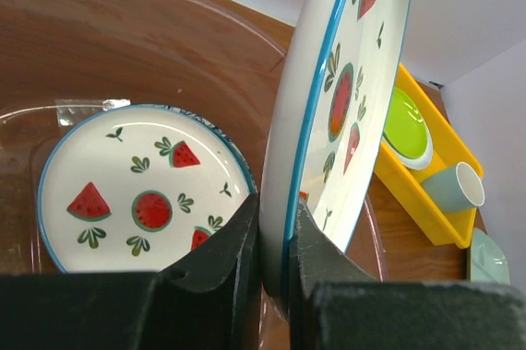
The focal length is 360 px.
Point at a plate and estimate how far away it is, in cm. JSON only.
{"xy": [142, 181], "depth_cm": 35.1}
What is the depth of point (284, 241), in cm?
10.0
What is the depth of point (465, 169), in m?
0.64
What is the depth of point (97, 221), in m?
0.31
